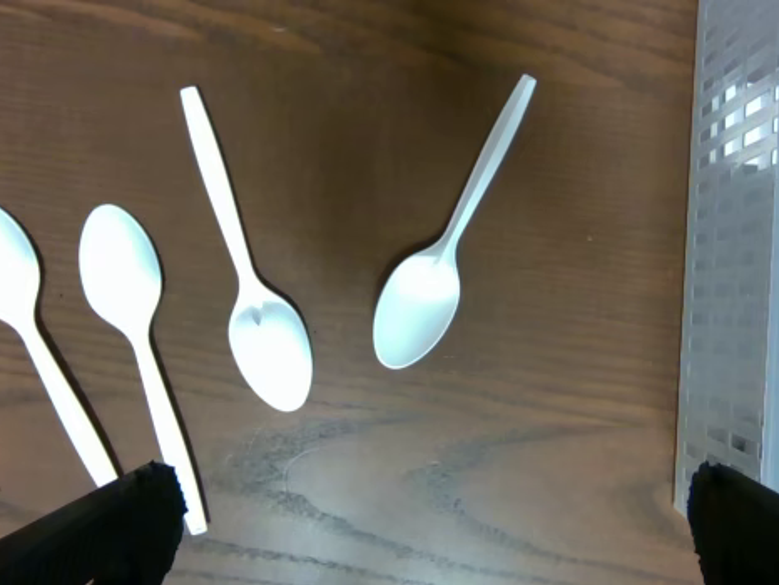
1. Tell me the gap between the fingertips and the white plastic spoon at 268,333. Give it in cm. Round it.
20
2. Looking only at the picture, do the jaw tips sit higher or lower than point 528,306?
lower
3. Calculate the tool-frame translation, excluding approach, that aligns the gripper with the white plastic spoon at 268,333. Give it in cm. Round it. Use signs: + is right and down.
(-8, 6)
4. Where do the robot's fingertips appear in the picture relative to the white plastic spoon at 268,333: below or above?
below
